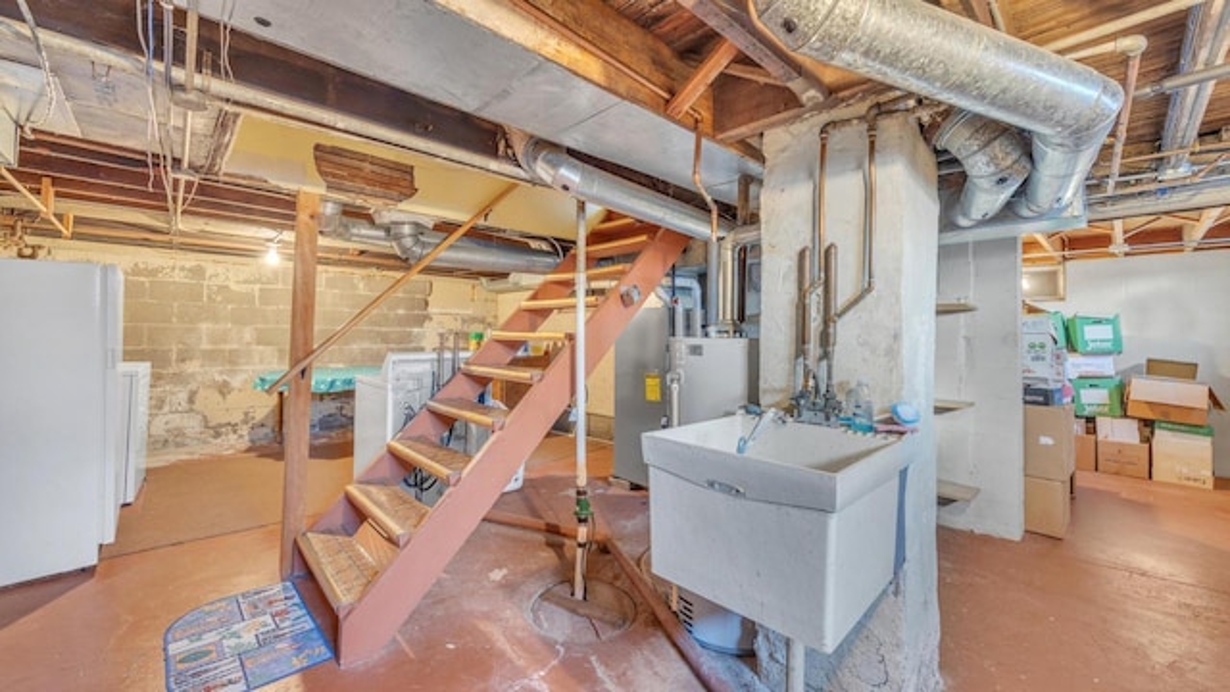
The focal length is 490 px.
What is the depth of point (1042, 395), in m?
3.299
